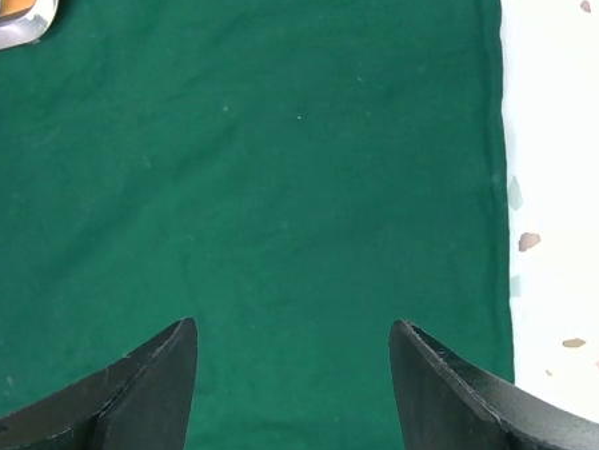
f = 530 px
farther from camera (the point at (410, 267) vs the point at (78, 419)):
the point at (410, 267)
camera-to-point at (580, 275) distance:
24.1 centimetres
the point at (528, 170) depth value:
23.3 centimetres
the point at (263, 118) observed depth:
26.3 centimetres
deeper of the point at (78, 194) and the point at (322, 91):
the point at (78, 194)
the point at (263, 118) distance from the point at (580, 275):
16.8 centimetres
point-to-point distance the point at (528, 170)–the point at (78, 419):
21.4 centimetres
